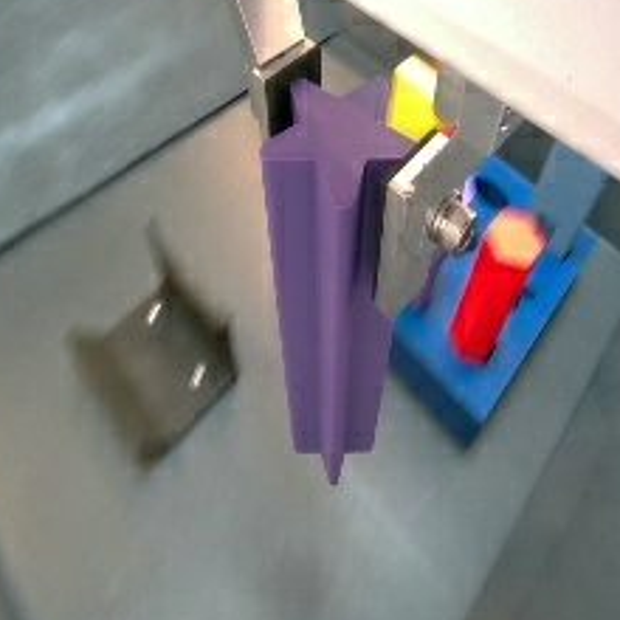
camera to the blue board located at x=525, y=345 distance pls
No need to be exact.

16 inches

how far past the point at x=384, y=421 is the point at x=145, y=271, depth-wise
No need to be exact.

3 inches

Which one's nearer, the point at x=559, y=367 or the point at x=226, y=331?

the point at x=226, y=331

In terms of distance to the camera, which is greater: the point at x=184, y=410 or the point at x=497, y=207?

the point at x=497, y=207

Tell me if the point at x=66, y=57 is nearer to the camera than 43 inches.

yes

What's the 3D distance the point at x=145, y=271 to the point at x=184, y=410? No need to be exact.

6 inches

I'm wondering how far the point at x=559, y=367 is from the blue board located at x=525, y=345. No need to be exact.

3 inches

